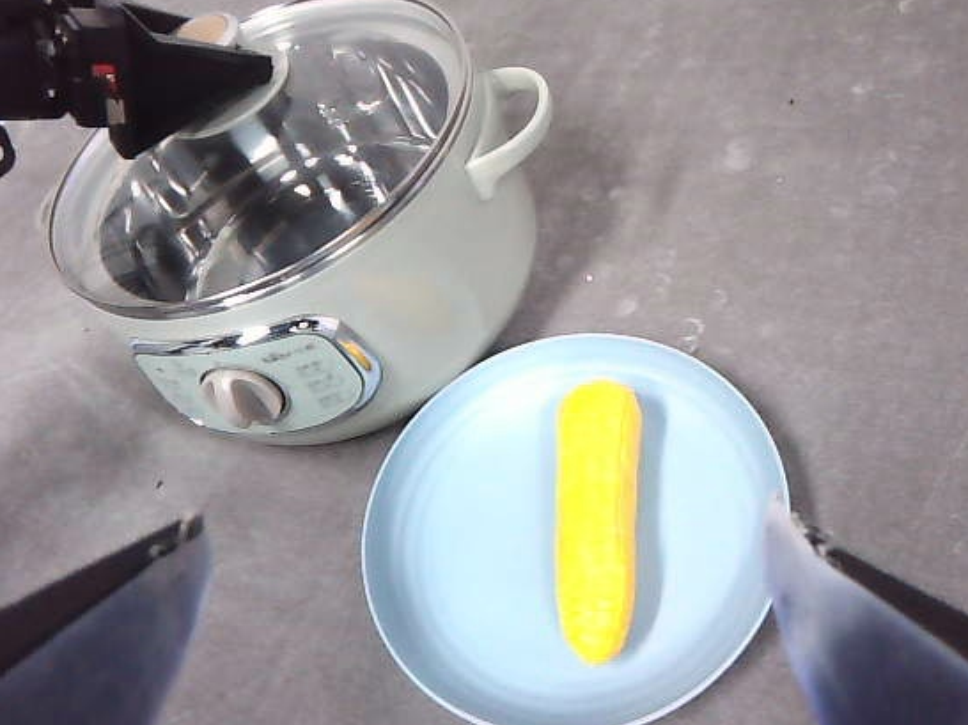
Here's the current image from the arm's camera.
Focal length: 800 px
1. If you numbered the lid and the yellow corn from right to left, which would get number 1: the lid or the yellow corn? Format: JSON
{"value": "the yellow corn"}
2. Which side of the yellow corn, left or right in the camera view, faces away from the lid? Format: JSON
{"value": "right"}
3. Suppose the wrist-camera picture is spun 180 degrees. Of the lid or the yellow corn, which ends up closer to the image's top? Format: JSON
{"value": "the yellow corn"}
